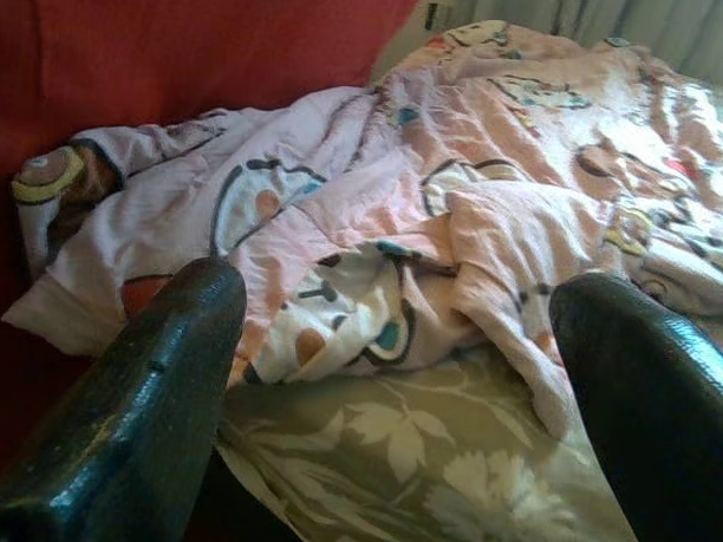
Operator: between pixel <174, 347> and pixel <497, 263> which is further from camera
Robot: pixel <497, 263>
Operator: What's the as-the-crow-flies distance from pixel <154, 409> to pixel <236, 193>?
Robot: about 38.2 centimeters
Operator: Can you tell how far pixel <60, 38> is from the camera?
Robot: about 31.5 centimeters
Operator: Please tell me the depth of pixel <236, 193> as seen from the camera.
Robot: about 42.2 centimeters
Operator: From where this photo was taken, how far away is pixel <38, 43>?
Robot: about 30.4 centimeters
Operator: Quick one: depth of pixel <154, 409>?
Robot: about 6.0 centimeters
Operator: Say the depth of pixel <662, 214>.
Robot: about 60.3 centimeters
